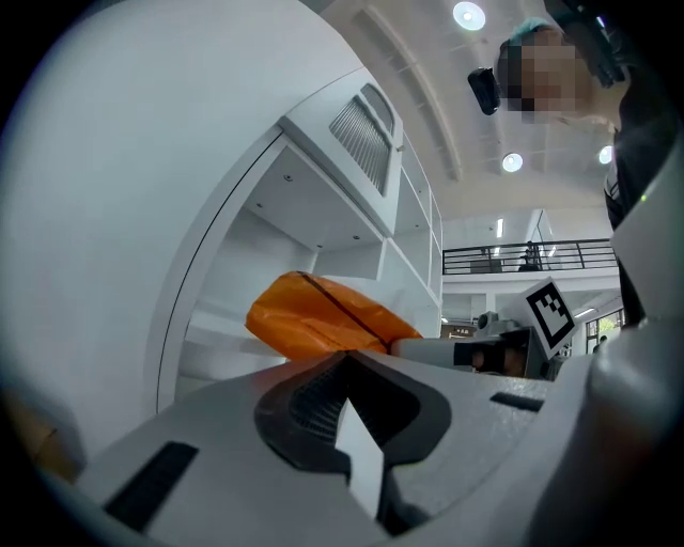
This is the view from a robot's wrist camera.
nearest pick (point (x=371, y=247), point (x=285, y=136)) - point (x=285, y=136)
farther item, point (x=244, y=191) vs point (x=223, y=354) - point (x=223, y=354)
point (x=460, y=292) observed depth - 3790 millimeters
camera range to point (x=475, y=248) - 3975 millimeters
